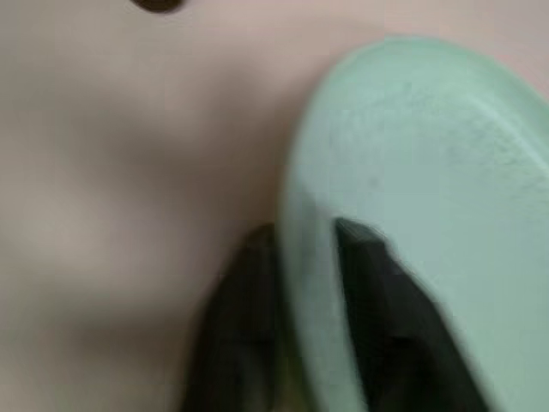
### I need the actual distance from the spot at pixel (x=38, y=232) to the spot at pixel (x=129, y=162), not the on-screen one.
Approx. 3.0 centimetres

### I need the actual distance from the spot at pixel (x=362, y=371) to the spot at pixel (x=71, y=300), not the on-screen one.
Approx. 7.2 centimetres

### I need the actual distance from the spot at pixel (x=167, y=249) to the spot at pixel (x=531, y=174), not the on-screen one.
Approx. 18.9 centimetres

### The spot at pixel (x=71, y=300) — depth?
Approx. 8.5 centimetres

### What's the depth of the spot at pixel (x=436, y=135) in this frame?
Approx. 15.2 centimetres

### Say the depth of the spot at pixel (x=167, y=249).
Approx. 9.7 centimetres

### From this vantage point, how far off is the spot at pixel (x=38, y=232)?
Approx. 8.7 centimetres

